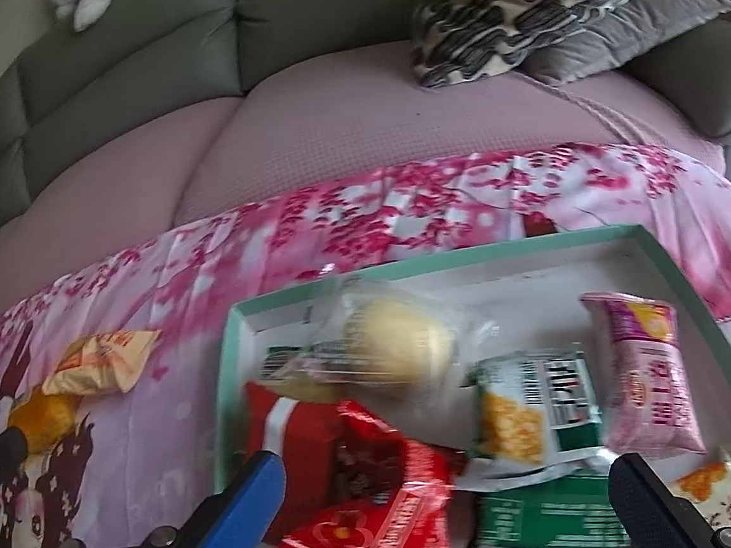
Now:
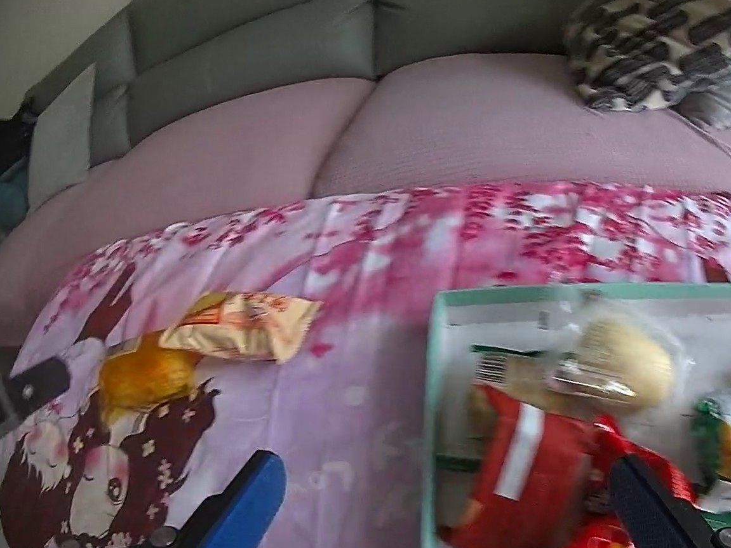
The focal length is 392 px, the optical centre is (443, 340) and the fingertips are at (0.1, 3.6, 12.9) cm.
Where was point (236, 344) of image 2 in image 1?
[95, 381]
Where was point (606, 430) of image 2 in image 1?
[346, 414]
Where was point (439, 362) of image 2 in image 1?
[237, 369]
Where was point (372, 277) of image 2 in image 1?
[198, 299]
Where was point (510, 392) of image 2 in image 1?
[279, 387]
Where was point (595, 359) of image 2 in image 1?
[339, 346]
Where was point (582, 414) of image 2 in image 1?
[338, 400]
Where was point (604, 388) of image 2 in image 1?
[357, 372]
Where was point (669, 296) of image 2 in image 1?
[466, 262]
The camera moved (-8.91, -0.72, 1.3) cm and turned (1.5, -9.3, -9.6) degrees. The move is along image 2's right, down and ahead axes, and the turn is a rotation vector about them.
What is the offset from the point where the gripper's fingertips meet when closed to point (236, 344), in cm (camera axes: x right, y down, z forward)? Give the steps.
Match in image 1: (95, 381)
Lens distortion: too large to triangulate
Depth ≈ 22.5 cm
Right of the camera ≈ -13.2 cm
Down from the camera ≈ 0.3 cm
Offset = (right, down, depth) − fingertips = (-13.2, 0.3, 22.5) − (0.1, 3.6, 12.9) = (-13.3, -3.3, 9.6) cm
If I closed now, would that point be between the fingertips? no
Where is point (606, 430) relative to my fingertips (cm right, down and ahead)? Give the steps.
Match in image 1: (346, 414)
Lens distortion: too large to triangulate
Depth ≈ 15.5 cm
Right of the camera ≈ 7.0 cm
Down from the camera ≈ 3.9 cm
Offset = (right, down, depth) − fingertips = (7.0, 3.9, 15.5) − (0.1, 3.6, 12.9) = (6.9, 0.3, 2.6) cm
If I closed now, would that point be between the fingertips? no
